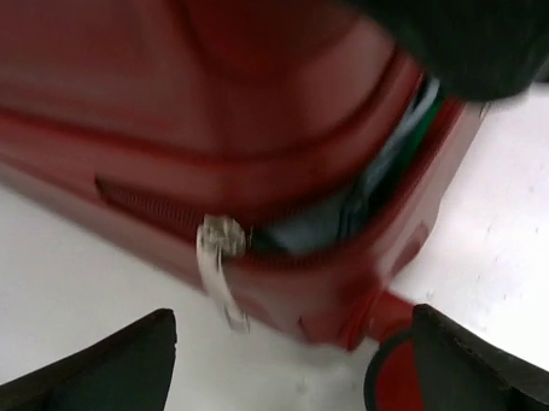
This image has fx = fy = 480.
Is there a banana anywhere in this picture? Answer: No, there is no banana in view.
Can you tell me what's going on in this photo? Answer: A blurry close-up shows a red zippered bag or case, partly open, on a pale surface, with dark gripper fingers at the bottom edge.
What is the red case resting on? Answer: The red case is on a plain whitish surface.
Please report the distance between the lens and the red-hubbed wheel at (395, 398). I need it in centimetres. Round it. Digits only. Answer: 19
